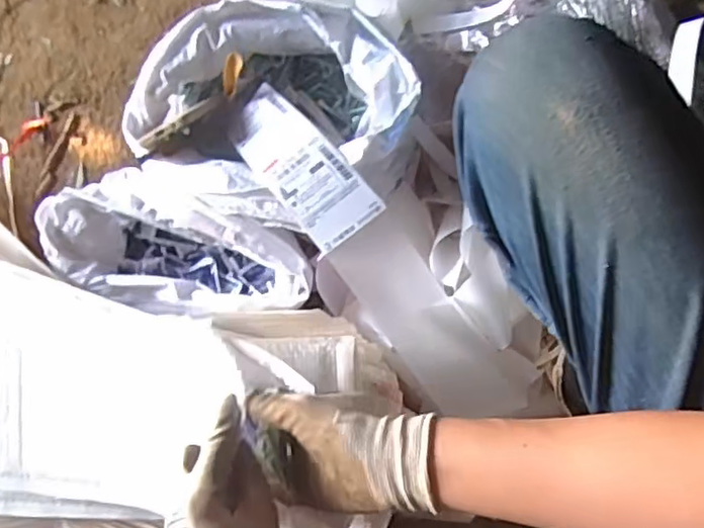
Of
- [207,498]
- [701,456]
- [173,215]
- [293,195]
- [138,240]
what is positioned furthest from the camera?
[138,240]

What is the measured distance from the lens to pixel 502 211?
0.431m

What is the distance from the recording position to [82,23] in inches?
37.19

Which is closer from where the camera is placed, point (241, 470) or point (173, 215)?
point (241, 470)

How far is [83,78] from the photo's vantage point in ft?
3.091

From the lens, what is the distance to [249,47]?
2.401ft

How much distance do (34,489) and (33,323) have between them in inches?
6.96

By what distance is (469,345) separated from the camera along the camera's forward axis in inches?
26.13

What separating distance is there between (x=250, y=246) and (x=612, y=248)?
0.432 m

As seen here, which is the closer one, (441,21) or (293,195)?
(293,195)

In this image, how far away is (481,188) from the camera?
17.49 inches

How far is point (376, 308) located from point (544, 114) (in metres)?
0.310

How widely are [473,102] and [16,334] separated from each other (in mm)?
560

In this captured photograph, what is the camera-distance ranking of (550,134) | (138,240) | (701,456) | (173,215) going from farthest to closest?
1. (138,240)
2. (173,215)
3. (550,134)
4. (701,456)

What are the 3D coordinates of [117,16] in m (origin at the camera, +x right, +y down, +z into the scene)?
(-0.340, -0.359, 0.934)

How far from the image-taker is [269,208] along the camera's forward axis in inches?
27.13

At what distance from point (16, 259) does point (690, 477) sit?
87.3 cm

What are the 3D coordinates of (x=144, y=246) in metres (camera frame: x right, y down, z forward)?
(-0.279, -0.024, 0.863)

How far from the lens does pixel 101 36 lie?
938 mm

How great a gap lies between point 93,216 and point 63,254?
6.3 cm

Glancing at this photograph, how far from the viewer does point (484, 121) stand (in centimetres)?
41.1

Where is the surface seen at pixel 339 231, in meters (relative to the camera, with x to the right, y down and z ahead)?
(-0.012, -0.032, 0.619)

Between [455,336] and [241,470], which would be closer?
[241,470]
